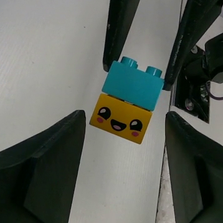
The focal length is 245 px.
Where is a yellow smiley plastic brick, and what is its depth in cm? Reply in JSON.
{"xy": [121, 119], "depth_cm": 13.4}
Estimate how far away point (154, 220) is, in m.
0.425
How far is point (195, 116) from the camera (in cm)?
56.9
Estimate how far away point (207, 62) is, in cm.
51.8
